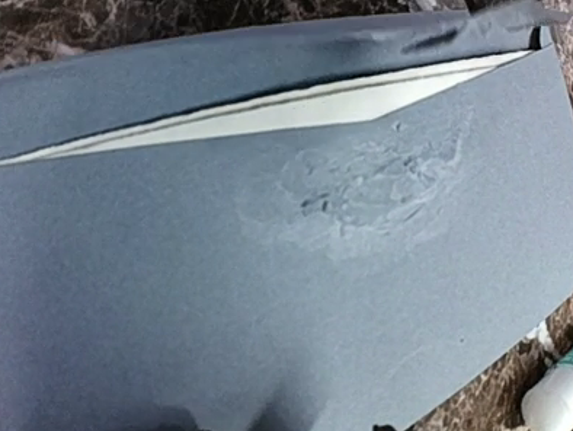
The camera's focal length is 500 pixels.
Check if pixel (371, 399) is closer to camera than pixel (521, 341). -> yes
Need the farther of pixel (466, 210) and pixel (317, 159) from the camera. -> pixel (466, 210)
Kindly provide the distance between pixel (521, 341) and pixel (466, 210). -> 5.7 cm
